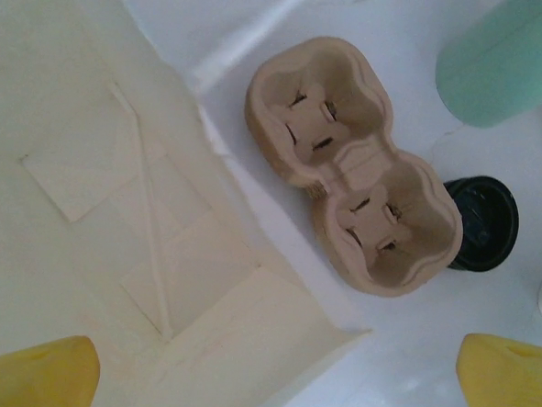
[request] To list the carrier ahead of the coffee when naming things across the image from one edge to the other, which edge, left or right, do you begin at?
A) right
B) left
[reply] B)
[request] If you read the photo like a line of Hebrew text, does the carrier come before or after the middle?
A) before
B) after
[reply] A)
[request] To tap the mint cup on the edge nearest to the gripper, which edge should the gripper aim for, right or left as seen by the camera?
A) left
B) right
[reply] A)
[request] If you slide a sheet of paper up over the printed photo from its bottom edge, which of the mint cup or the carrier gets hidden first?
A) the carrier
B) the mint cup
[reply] A)
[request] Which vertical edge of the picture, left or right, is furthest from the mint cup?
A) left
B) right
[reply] A)
